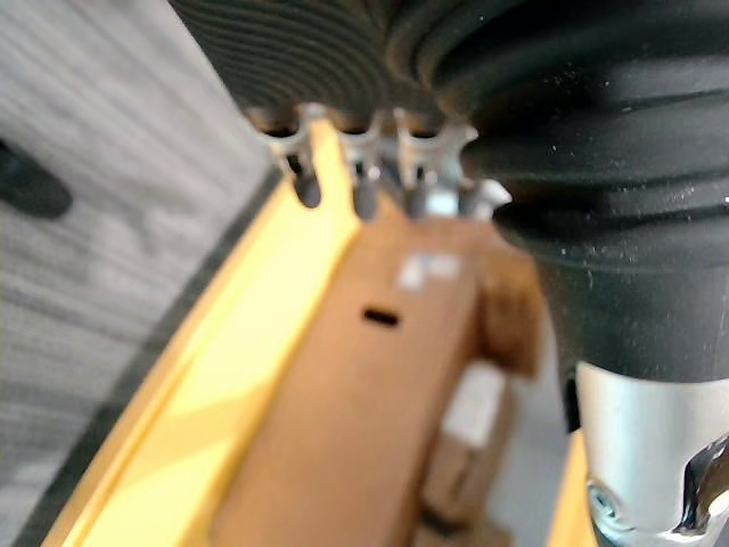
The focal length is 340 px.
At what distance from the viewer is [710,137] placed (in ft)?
0.152

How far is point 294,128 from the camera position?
0.390 ft

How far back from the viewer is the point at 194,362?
0.440 meters

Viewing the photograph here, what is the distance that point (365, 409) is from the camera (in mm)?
452

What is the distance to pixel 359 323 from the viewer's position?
20.36 inches

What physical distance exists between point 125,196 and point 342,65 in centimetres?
58.2

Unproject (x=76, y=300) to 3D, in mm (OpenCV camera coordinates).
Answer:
(-430, 23, 497)

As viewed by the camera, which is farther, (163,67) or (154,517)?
(163,67)

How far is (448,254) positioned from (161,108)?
19.61 inches

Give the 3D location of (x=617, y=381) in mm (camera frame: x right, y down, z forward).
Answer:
(43, 17, 62)

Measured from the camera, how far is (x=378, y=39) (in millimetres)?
70

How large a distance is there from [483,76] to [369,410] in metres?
0.440

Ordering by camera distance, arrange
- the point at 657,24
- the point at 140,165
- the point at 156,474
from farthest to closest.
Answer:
the point at 140,165 → the point at 156,474 → the point at 657,24

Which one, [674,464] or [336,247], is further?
[336,247]

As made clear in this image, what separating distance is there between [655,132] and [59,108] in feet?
2.104

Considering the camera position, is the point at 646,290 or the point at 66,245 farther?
the point at 66,245

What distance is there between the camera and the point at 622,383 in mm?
62

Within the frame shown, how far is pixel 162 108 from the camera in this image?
1.776 feet

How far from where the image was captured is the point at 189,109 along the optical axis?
572 millimetres

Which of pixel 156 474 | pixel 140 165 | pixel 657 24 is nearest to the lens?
pixel 657 24

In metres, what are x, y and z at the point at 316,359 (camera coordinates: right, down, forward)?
(-0.091, 0.115, 0.525)

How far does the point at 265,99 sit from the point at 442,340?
0.385 m

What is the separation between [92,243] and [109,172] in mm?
106
